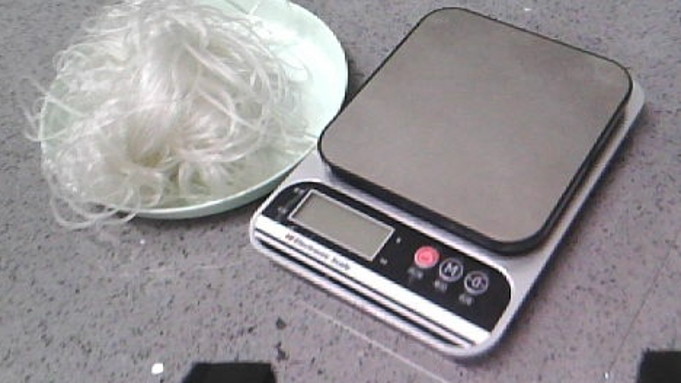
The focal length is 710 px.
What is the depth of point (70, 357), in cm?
36.5
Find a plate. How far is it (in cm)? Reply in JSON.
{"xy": [296, 35], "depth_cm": 48.5}
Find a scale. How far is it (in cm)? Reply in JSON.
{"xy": [432, 203], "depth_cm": 36.6}
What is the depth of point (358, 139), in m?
0.393
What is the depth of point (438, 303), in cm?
34.8
